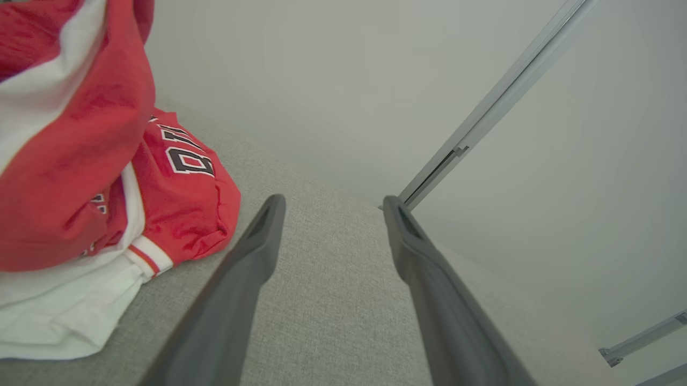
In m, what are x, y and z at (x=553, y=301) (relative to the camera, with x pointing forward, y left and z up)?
(0.900, -0.746, -0.411)

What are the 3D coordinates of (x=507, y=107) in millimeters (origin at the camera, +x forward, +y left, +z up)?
(626, -399, 189)

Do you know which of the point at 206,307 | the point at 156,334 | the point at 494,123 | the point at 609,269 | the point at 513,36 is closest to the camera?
the point at 206,307

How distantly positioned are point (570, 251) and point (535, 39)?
0.65m

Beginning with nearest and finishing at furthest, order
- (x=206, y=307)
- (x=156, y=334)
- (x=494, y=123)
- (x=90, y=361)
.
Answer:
1. (x=206, y=307)
2. (x=90, y=361)
3. (x=156, y=334)
4. (x=494, y=123)

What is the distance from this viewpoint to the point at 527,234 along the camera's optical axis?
789 mm

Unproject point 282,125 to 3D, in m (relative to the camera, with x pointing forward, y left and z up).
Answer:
(0.689, 0.156, 0.157)

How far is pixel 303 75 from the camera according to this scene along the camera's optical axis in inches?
24.58

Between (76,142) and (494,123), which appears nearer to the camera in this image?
(76,142)

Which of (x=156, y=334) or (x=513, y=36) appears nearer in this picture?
(x=156, y=334)

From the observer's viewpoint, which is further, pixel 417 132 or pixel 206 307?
pixel 417 132

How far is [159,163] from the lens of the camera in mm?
210

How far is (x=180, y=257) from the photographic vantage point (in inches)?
7.29

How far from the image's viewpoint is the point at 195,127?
0.35 meters

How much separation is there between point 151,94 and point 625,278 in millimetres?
1310

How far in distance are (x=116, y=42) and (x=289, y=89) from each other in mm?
523

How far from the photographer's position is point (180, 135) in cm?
23.8

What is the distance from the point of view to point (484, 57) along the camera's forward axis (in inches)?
22.94

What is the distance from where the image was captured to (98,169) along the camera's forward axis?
14.2cm

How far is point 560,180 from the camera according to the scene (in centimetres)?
70.1

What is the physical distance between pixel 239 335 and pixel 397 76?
0.64 m

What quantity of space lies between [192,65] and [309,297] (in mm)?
655

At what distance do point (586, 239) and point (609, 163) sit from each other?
251 millimetres
